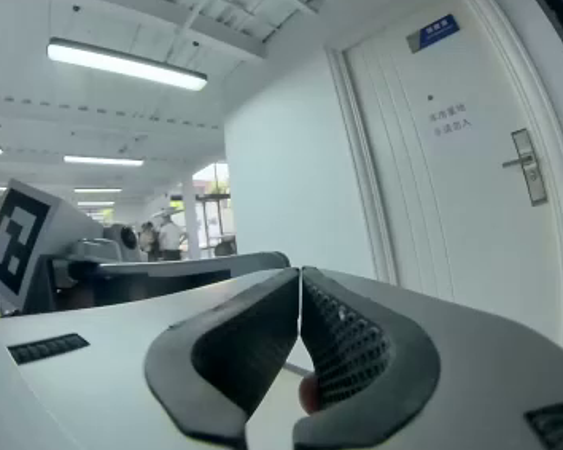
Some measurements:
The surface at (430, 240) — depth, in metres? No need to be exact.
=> About 1.05 metres.
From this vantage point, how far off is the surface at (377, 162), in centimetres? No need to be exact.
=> About 119 centimetres.
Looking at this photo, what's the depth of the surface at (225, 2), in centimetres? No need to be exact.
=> About 125 centimetres.
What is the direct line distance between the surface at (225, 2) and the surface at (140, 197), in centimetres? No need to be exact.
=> About 315 centimetres.
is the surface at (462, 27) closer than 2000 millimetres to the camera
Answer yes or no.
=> Yes.
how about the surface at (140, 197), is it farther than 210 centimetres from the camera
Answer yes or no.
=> Yes.
